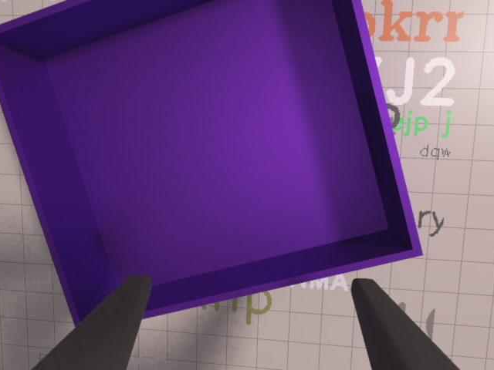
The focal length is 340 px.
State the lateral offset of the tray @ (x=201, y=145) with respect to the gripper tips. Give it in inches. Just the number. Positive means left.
1.0
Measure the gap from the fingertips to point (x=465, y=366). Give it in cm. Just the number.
13.7
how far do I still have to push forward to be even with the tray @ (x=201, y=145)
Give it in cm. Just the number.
7.7
